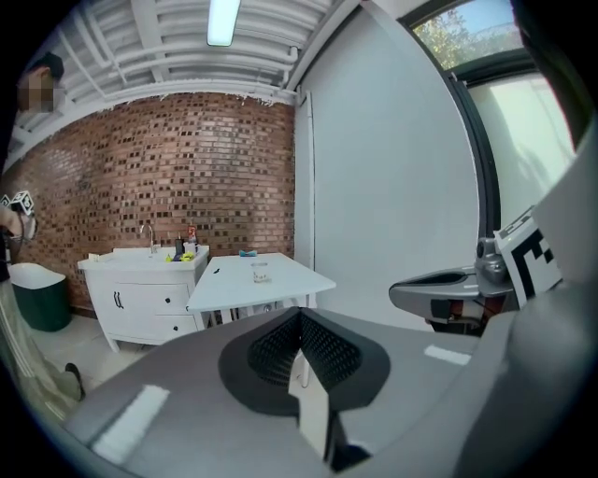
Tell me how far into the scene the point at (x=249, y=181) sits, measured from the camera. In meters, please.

I'd say 1.254 m.

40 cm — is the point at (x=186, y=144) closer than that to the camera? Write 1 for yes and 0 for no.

0

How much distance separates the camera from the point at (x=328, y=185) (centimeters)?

Estimated at 94.1 cm.

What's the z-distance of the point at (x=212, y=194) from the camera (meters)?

Looks like 1.128 m.

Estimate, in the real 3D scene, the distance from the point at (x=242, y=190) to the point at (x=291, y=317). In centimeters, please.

I get 135.2 cm.

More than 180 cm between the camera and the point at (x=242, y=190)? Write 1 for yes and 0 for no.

0

